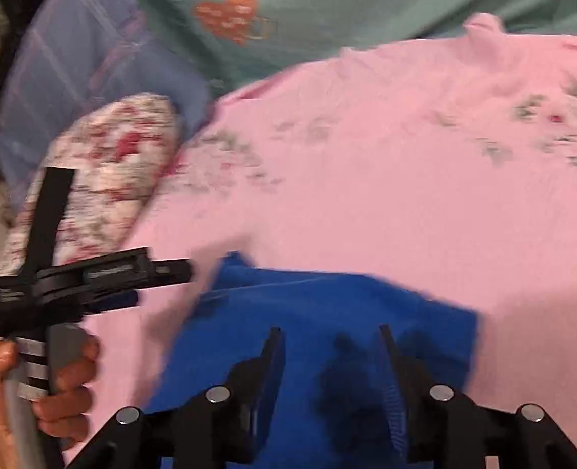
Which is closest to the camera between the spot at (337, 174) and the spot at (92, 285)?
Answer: the spot at (92, 285)
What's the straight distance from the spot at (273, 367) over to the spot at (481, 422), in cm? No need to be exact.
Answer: 7 cm
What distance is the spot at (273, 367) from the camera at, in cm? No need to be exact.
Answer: 10 cm
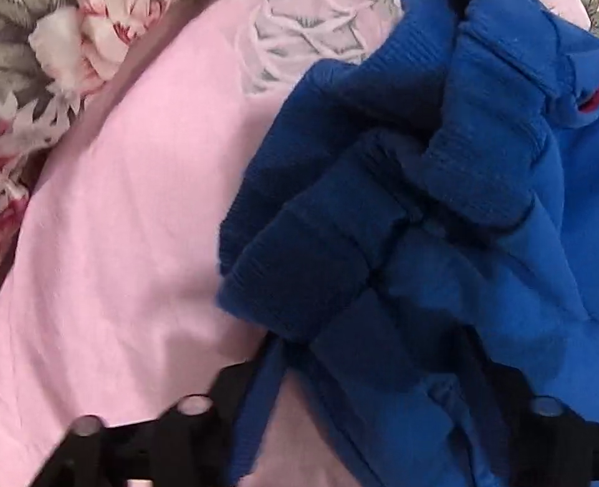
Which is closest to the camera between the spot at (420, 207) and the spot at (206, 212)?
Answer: the spot at (420, 207)
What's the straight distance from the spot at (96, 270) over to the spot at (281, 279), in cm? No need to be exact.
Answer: 8 cm
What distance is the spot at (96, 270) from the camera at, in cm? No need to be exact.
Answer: 13 cm
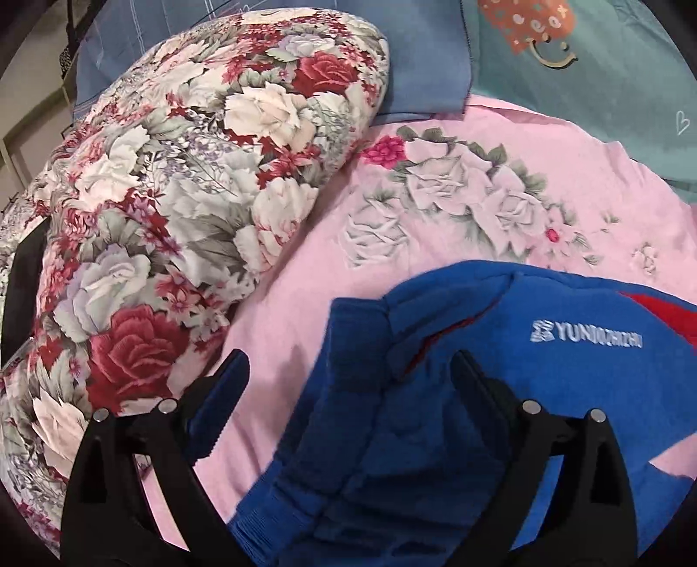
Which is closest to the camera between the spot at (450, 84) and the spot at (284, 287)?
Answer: the spot at (284, 287)
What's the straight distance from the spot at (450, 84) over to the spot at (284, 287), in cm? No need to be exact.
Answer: 32 cm
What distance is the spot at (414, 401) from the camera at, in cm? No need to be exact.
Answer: 13 cm
